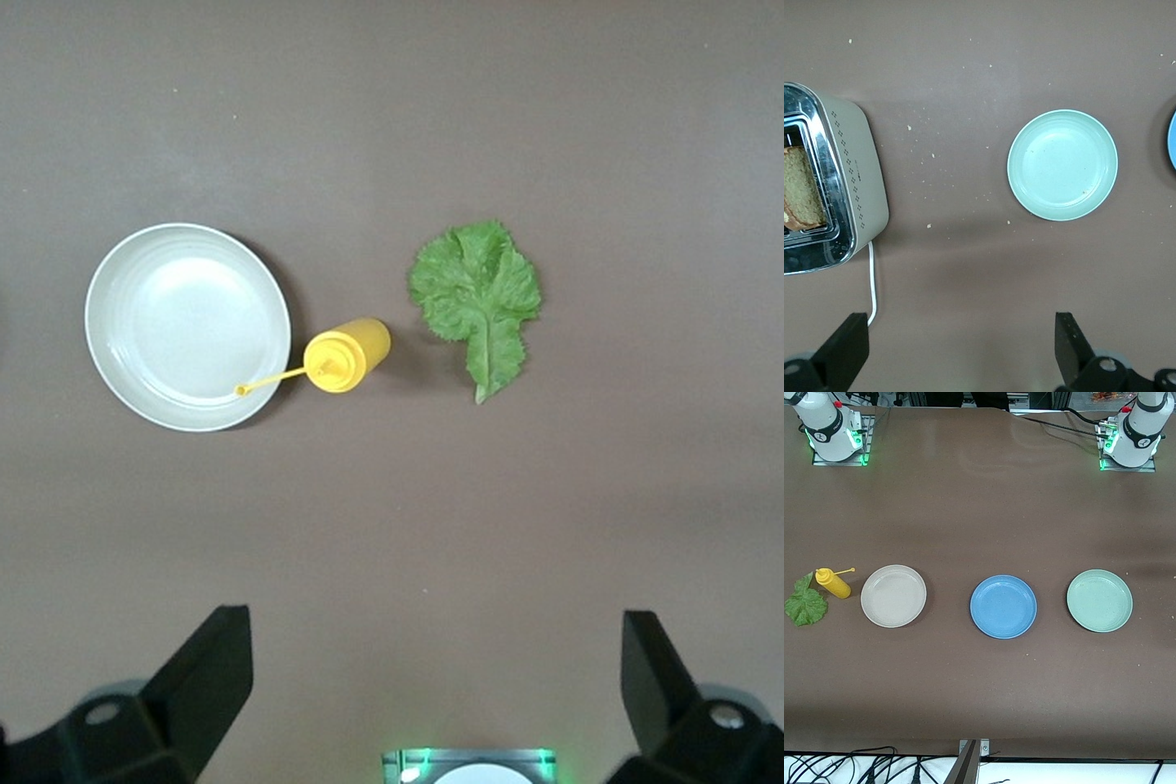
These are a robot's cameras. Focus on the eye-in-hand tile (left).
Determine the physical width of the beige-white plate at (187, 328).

192mm

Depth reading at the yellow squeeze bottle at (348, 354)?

474mm

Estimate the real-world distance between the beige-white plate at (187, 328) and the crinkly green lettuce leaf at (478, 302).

289mm

